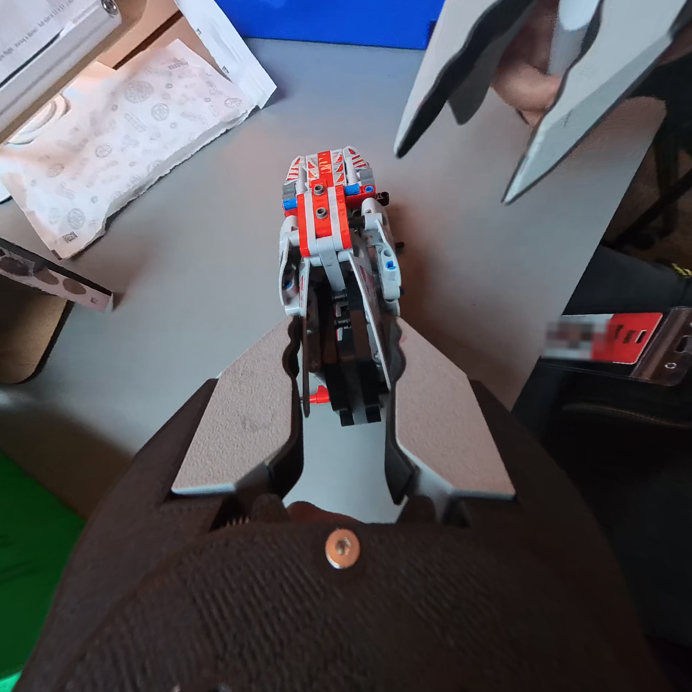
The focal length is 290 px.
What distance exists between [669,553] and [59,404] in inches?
15.88

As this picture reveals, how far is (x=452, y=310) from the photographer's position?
0.213m

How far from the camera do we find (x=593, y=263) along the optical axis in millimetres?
311

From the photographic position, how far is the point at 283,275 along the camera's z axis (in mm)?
145

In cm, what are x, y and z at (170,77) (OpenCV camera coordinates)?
(-19.4, -29.7, 32.1)

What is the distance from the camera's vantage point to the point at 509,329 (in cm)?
20.3

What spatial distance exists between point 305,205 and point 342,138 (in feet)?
0.634

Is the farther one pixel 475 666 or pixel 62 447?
pixel 62 447

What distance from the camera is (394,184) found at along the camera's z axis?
0.258 meters

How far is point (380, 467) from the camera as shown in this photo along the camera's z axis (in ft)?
0.612

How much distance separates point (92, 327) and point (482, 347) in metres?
0.320

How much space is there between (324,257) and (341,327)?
3.5 centimetres

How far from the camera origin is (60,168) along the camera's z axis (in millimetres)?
298

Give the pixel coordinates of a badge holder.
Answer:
(617, 340)

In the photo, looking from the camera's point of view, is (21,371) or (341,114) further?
(341,114)

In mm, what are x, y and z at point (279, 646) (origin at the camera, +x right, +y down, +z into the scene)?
(-9, 41, 40)

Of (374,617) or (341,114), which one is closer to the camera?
(374,617)

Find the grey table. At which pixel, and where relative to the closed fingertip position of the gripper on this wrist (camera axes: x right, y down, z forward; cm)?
(194, 318), offset (-12.6, -0.8, 8.9)

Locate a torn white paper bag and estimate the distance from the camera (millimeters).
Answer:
(123,142), 301 millimeters

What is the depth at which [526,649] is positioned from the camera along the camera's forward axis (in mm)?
40
